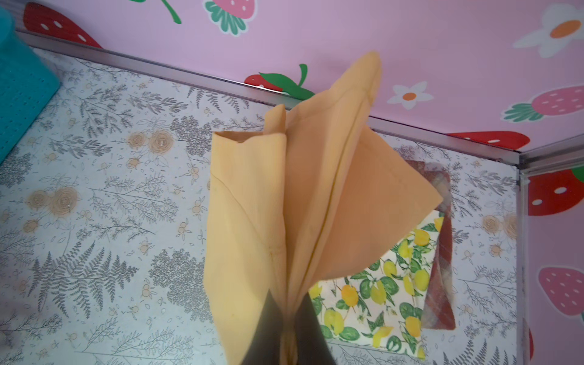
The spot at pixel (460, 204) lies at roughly 344 millimetres from the camera.
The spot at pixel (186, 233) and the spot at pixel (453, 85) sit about 442 millimetres from each other.
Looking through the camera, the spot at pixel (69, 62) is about 379 millimetres away.
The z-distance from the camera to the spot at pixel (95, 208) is 329 millimetres.
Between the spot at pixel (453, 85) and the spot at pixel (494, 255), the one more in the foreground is the spot at pixel (453, 85).
